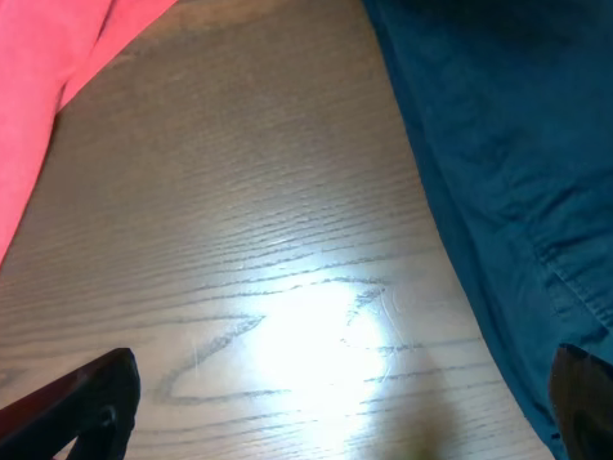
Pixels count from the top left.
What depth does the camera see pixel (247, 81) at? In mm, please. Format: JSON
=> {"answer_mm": 253}
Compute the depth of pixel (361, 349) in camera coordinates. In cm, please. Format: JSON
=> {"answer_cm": 29.2}
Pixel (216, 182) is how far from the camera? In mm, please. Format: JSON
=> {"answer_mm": 272}
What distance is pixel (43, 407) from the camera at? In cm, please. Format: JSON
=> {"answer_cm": 7.1}
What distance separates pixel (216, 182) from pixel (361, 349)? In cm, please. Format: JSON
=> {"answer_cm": 15.1}
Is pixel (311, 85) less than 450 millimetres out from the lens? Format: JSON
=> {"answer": true}
